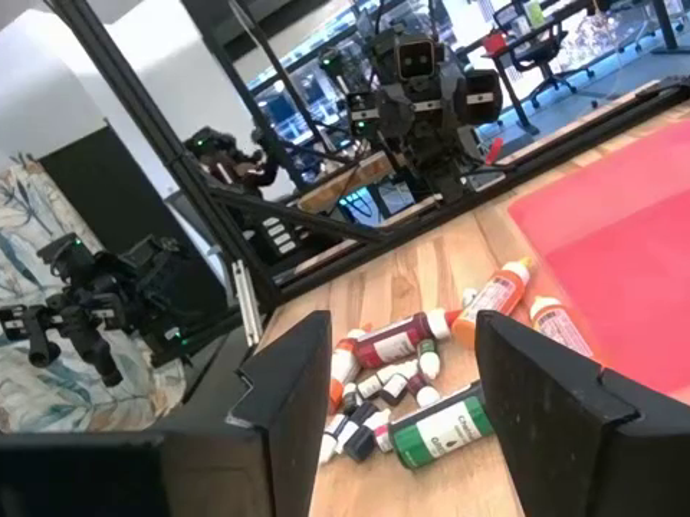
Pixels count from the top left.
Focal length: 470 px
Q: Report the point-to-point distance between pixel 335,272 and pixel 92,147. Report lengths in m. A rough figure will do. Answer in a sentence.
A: I'd say 1.2 m.
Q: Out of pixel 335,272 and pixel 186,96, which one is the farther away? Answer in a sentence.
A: Pixel 186,96 lies farther out.
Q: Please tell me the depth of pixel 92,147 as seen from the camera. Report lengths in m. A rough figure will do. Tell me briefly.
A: Close to 1.6 m.
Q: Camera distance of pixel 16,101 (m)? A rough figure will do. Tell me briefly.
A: Around 2.8 m.
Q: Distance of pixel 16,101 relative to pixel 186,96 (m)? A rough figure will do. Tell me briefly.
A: 1.0 m
